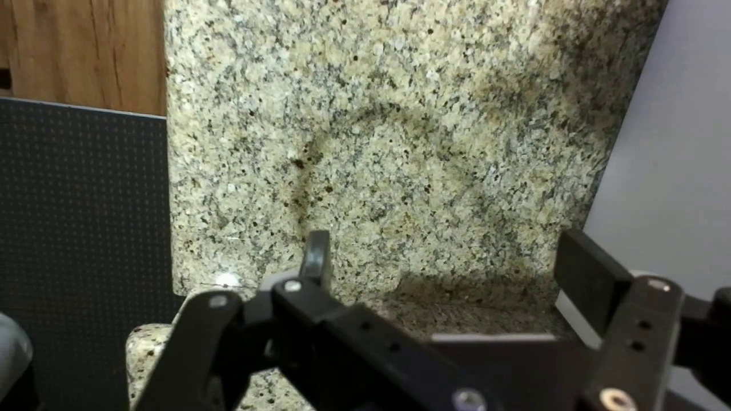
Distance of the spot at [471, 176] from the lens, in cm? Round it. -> Approx. 45cm
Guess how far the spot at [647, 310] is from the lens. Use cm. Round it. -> Approx. 10cm
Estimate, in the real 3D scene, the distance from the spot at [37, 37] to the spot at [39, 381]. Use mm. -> Approx. 1206mm
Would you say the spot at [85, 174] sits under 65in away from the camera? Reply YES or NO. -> YES
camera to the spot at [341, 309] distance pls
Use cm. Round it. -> Approx. 10cm
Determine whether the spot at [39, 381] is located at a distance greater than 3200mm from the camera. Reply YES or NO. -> NO
